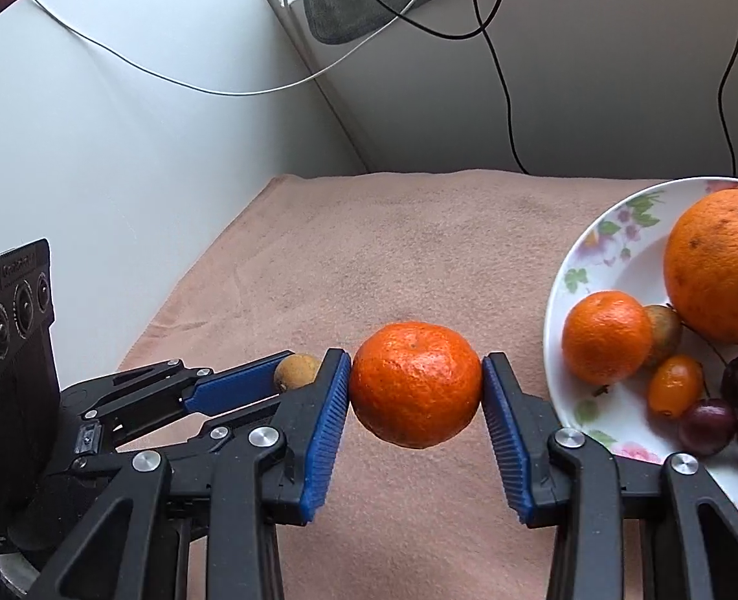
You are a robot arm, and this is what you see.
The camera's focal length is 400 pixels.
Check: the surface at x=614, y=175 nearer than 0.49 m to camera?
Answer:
yes
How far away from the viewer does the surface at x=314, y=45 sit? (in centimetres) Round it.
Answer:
about 44 cm
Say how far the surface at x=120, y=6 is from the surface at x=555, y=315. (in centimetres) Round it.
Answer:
about 48 cm
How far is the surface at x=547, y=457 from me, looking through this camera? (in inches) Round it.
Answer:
about 3 in
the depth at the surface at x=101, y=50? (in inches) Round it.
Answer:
about 11 in
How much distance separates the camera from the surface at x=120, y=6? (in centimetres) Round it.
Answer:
about 27 cm
